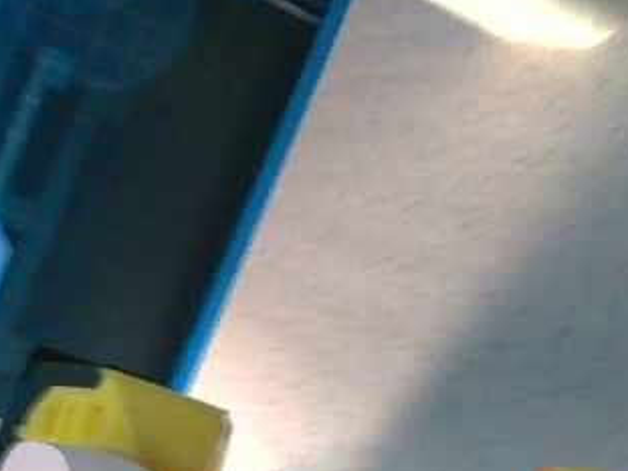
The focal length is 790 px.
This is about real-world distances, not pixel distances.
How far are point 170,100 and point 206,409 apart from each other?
0.61 m

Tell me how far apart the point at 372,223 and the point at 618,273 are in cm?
22.0

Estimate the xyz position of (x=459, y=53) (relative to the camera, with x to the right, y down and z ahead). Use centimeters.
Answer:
(9.9, -12.6, 56.5)

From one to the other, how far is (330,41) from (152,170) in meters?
0.22

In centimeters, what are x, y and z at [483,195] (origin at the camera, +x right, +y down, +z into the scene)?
(9.8, -2.4, 48.9)

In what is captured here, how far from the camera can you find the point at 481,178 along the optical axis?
0.50 m

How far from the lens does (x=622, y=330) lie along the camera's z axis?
0.37 m

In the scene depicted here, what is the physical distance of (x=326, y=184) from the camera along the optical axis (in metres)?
0.67

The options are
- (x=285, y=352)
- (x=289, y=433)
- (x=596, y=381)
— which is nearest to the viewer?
(x=596, y=381)

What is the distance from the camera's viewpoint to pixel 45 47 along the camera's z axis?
0.70m

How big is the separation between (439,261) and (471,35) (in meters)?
0.17

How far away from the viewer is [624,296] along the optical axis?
0.38 meters

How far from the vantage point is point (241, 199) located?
81.5cm

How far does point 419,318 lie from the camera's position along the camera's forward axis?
0.50m

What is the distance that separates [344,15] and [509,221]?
0.39 meters

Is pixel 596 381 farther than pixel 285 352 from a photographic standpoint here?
No

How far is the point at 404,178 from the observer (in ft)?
1.86

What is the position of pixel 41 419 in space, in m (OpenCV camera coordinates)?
(-0.073, 0.049, 0.205)

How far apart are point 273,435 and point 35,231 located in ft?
1.02

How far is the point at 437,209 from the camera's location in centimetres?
52.2

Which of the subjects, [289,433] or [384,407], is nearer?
[384,407]

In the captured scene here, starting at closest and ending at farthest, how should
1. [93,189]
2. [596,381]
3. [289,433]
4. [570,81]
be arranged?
1. [596,381]
2. [570,81]
3. [289,433]
4. [93,189]

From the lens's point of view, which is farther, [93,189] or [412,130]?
[93,189]
